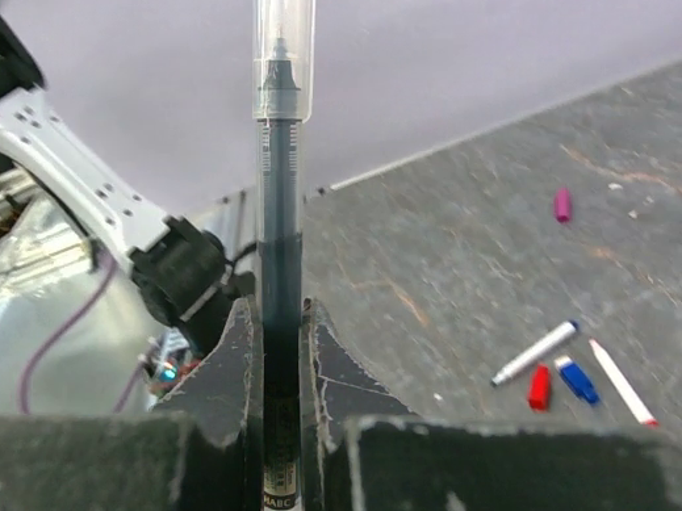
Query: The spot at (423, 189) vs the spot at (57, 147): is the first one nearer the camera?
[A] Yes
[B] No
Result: [B]
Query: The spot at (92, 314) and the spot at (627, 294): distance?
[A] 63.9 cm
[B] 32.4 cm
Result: [A]
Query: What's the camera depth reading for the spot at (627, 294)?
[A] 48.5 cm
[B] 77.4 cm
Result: [A]
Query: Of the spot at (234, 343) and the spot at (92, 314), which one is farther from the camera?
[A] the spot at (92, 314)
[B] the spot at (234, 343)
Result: [A]
